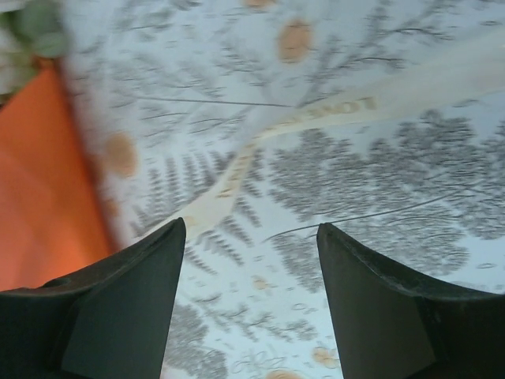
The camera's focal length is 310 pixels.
Input: As a diptych made by cutting this image in two, which panel shows the cream ribbon at (469, 71), right or left?
1. left
2. right
Output: 2
Input: Is the right half of the image free of the part of the orange paper at (53, 230)?
1. yes
2. no
Output: 1
Input: If you push the cream ribbon at (469, 71) sideways from its left side, as seen from the camera, does it move toward the gripper or away from the gripper?
1. away from the gripper
2. toward the gripper
Output: 1
